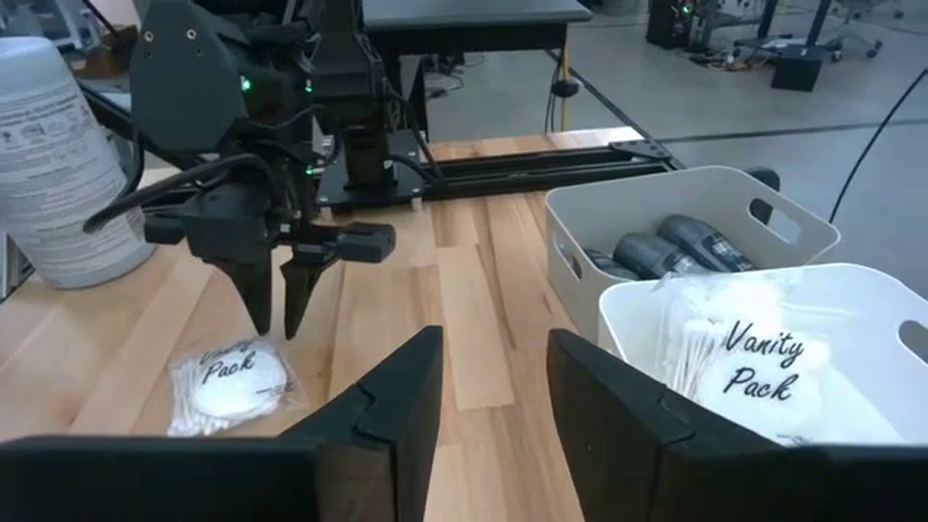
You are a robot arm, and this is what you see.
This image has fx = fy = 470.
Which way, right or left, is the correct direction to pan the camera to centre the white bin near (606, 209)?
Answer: Right
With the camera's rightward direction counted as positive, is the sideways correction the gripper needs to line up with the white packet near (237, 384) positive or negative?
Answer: Negative
